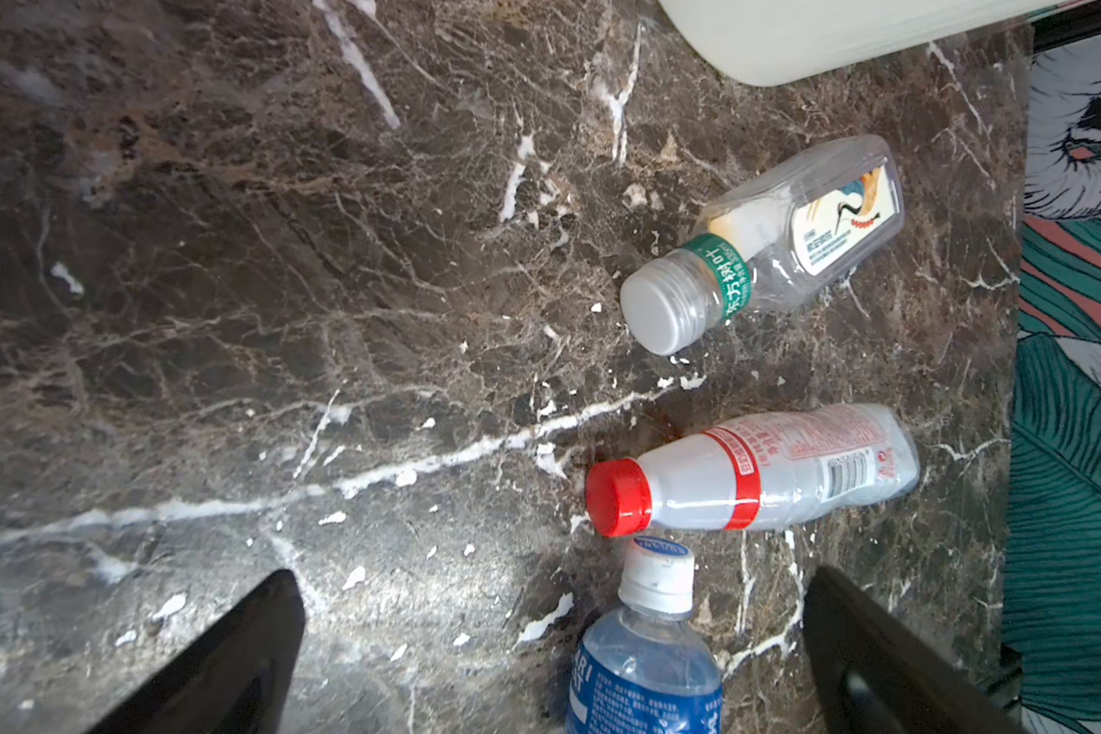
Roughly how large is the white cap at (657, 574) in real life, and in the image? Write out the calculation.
Physical size ≈ 2.9 cm
Edges: (624, 569), (692, 580)
Size in the image = √((692 − 624)² + (580 − 569)²) = 69 px
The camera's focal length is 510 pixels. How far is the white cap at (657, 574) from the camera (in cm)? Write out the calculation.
Distance from the camera = focal length × physical size / size in the image = 510 × 2.9 / 69 = 21.4 cm
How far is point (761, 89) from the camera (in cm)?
32.2
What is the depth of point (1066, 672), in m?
0.57
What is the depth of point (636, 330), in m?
0.25
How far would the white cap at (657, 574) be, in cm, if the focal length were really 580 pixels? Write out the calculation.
Distance from the camera = focal length × physical size / size in the image = 580 × 2.9 / 69 = 24.4 cm
